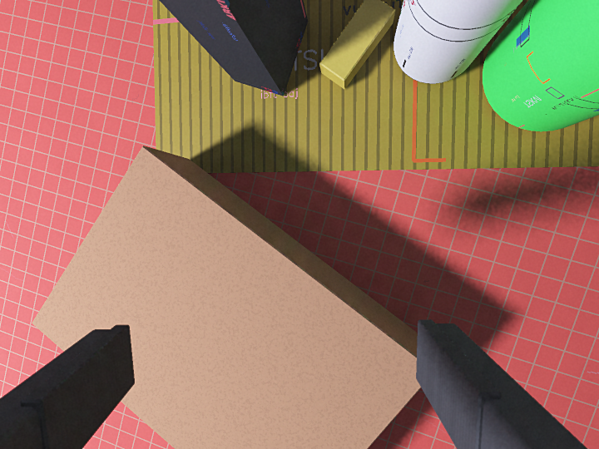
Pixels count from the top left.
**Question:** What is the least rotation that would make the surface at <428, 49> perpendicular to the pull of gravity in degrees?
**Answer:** 90°

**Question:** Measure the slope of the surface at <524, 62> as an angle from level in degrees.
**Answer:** 90°

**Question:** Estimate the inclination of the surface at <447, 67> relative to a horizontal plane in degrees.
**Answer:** 90°

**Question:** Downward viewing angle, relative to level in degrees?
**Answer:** 80°

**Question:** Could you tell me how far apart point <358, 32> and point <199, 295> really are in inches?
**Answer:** 7.6 inches

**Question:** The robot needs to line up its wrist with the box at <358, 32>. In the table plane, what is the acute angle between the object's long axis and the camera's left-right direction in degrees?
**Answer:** 53°

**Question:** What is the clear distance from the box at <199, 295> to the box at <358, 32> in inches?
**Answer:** 4.2 inches

